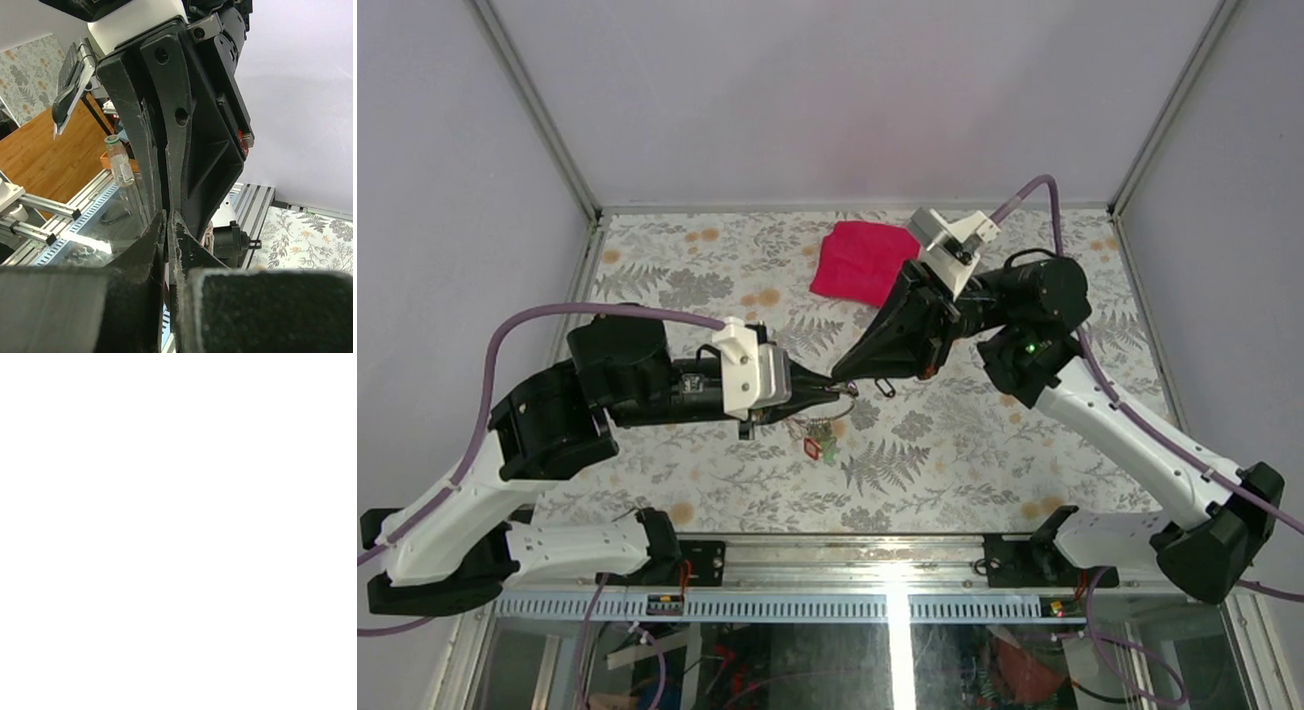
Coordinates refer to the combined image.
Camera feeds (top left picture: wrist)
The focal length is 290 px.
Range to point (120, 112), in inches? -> 7in
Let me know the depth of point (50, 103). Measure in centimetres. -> 228cm
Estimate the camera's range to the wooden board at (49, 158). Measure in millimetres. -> 2065mm
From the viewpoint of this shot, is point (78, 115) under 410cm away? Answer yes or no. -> yes
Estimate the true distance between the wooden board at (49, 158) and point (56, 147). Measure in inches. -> 4in
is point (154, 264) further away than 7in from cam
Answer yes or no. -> no
